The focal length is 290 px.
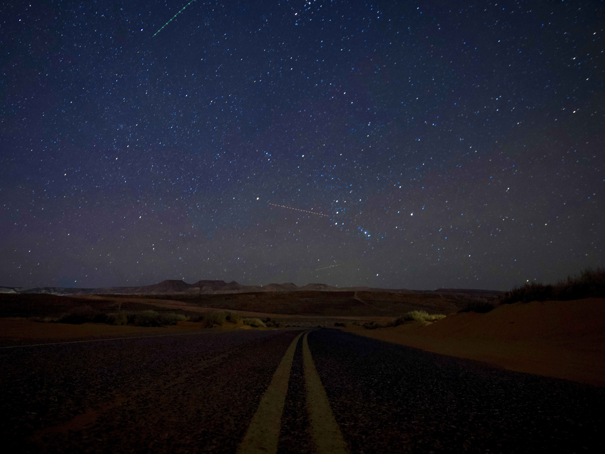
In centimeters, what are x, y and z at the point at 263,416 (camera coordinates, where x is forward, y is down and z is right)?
(169, 112, -23)

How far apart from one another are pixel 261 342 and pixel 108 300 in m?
41.5

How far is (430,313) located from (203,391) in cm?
4662

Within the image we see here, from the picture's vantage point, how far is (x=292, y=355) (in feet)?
14.3

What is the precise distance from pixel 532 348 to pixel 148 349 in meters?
7.94

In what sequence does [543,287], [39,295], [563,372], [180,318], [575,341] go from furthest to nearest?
1. [39,295]
2. [180,318]
3. [543,287]
4. [575,341]
5. [563,372]

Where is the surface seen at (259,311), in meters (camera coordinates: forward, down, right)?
(46.87, 14.04, -6.95)

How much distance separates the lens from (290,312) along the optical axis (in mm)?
47705

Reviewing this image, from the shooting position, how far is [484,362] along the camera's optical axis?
4.59 m

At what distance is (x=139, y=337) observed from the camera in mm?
6688

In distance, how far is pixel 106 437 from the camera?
138 centimetres

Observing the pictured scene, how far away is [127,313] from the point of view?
49.1ft

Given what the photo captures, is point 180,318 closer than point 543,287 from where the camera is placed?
No

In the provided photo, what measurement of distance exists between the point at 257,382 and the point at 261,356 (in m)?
1.63

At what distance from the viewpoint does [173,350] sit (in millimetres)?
4489

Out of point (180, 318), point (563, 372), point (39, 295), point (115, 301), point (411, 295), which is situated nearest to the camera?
point (563, 372)

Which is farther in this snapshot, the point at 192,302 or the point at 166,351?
the point at 192,302

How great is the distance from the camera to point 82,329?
9634 mm

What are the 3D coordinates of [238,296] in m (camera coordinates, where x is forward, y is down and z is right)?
(59.58, 14.63, -13.30)

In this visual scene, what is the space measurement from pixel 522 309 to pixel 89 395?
10822 millimetres

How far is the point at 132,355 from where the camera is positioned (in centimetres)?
394

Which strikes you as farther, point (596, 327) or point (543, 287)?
point (543, 287)

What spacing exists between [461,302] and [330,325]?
18.6 meters
